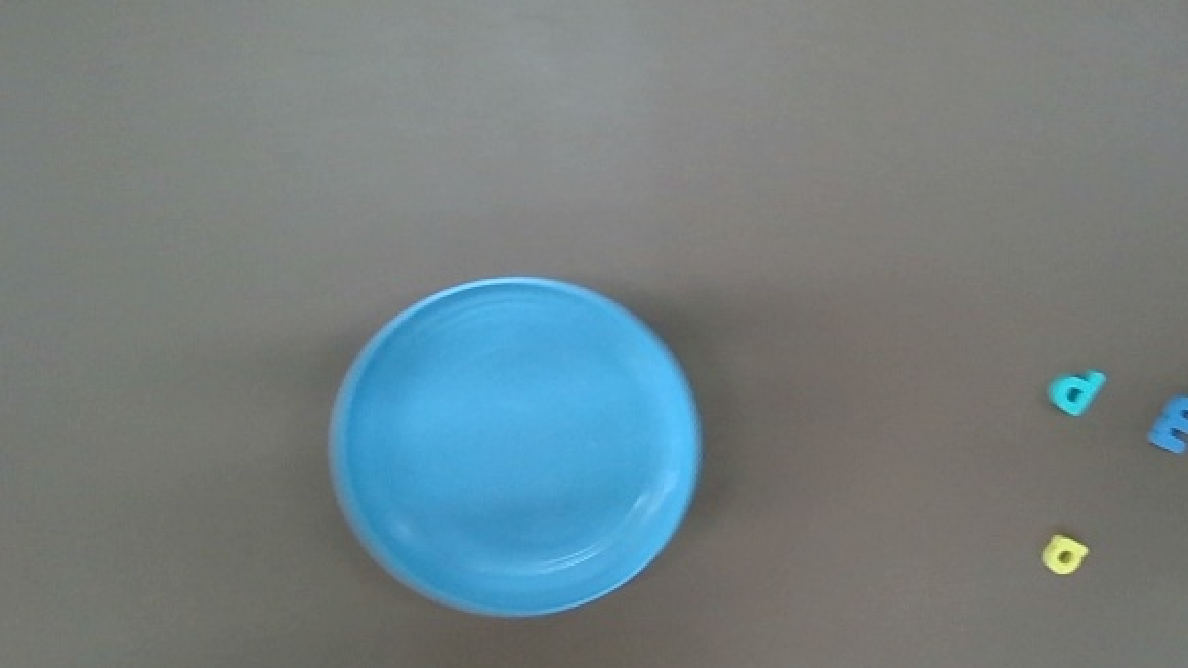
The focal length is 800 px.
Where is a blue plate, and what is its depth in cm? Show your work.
Position in the image: (517, 433)
Edges: (330, 445), (699, 445)
Size in the image = 699 - 330 = 369 px
Physical size ≈ 20.0 cm
Distance from the camera = focal length · physical size / size in the image = 800 · 20.0 / 369 = 43.4 cm
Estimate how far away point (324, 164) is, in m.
0.403
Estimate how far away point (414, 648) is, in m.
0.491
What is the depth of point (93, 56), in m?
0.374
